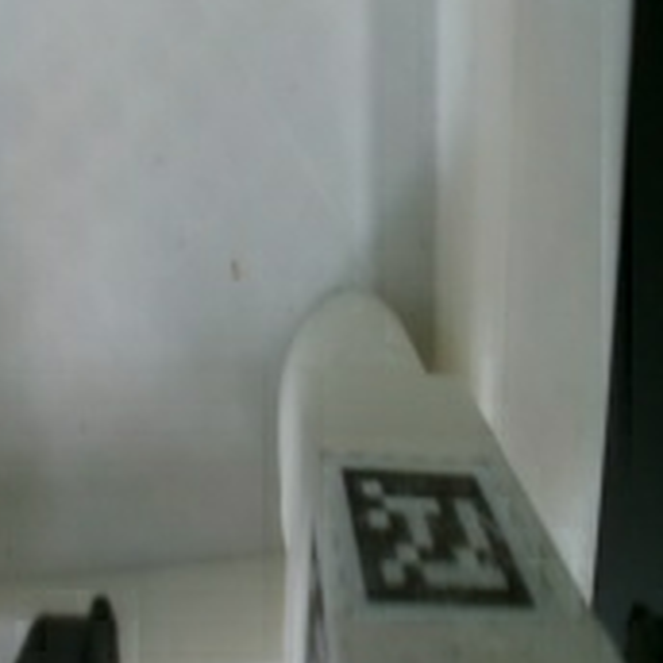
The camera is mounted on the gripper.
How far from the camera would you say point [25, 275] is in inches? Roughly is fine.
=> 5 inches
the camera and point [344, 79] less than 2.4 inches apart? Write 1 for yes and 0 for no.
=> 0
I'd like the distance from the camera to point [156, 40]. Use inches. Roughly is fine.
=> 5 inches
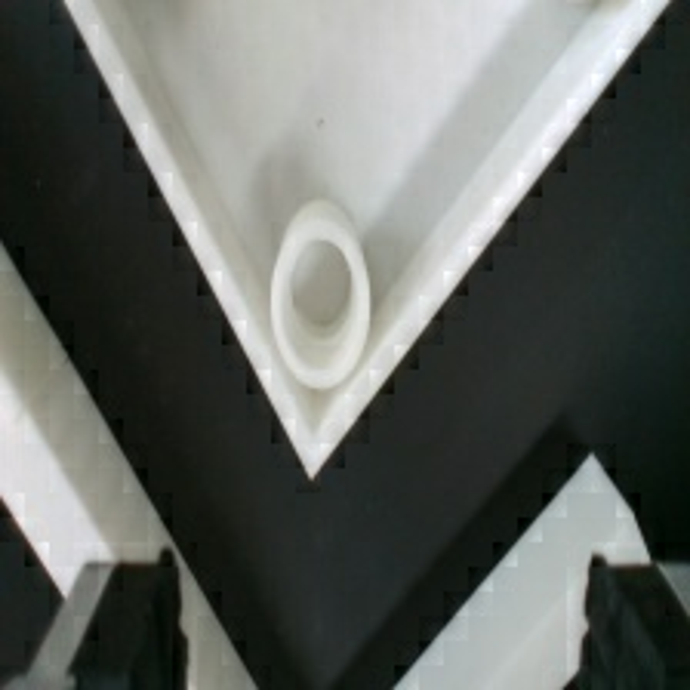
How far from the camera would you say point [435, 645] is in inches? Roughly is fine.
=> 8 inches
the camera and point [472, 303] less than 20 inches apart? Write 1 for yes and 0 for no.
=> 1
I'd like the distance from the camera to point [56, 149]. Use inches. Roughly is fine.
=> 7 inches
